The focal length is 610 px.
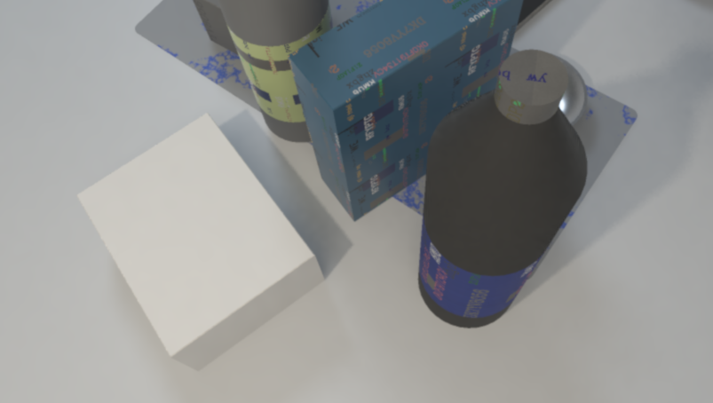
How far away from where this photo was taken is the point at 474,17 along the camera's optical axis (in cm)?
42.6

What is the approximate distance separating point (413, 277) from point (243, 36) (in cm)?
25.8

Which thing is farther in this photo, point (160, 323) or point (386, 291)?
point (386, 291)

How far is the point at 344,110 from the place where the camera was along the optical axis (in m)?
0.413

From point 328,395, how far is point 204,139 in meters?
0.252

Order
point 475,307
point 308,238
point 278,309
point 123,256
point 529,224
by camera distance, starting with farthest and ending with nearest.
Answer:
point 308,238
point 278,309
point 123,256
point 475,307
point 529,224

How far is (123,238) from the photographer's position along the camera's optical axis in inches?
20.30

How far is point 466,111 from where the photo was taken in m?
0.320

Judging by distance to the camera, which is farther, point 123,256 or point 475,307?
point 123,256

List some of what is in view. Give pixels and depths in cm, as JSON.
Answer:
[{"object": "box", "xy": [200, 242], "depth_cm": 50.9}, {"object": "bottle", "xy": [497, 191], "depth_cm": 30.9}]

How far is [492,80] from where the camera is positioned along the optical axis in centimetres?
51.9

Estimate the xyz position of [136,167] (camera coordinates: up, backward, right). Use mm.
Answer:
(31, -543, -198)

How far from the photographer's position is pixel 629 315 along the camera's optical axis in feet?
1.743

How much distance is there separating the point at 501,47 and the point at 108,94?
1.414ft

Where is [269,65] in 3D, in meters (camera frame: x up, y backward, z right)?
(0.114, -0.506, -0.073)

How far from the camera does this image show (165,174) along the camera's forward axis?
53.8cm

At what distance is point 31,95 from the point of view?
26.55 inches

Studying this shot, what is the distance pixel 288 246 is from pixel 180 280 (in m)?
0.092
